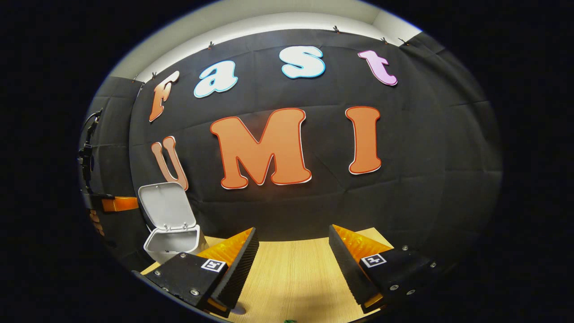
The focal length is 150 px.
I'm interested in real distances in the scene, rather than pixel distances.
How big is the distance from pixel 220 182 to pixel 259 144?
251 mm

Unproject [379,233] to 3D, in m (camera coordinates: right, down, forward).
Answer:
(0.461, 0.391, 0.534)

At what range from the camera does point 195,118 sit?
486 mm

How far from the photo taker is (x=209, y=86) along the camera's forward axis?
46.0 cm

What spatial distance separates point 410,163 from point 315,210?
53.8 centimetres

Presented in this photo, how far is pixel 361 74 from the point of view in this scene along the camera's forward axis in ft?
1.454

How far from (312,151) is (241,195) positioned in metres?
0.346

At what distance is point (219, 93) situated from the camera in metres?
0.466

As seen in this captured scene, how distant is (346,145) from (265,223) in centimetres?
50.3

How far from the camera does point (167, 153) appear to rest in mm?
464

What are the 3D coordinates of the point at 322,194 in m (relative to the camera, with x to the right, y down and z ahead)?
(0.138, 0.129, 0.545)

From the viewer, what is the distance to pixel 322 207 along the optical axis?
0.560 m

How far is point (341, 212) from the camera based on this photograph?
0.566 metres

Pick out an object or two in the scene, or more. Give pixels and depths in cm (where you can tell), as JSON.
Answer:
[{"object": "bin", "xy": [172, 242]}, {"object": "bare desk", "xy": [291, 273], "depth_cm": 36.9}, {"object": "lid", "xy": [164, 207]}]

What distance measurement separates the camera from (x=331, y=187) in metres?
0.539
